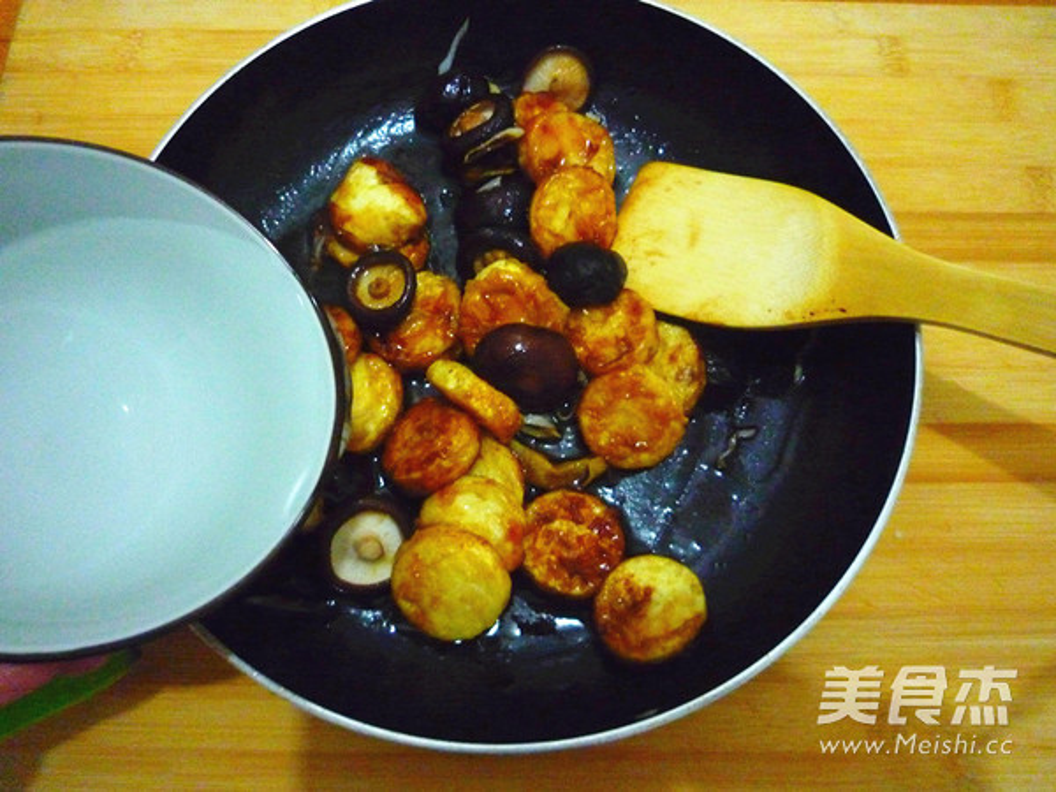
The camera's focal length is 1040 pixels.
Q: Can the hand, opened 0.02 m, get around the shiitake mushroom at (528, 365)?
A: Nope.
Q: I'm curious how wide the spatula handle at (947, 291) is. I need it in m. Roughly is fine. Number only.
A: 0.02
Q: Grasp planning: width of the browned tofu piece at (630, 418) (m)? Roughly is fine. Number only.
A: 0.04
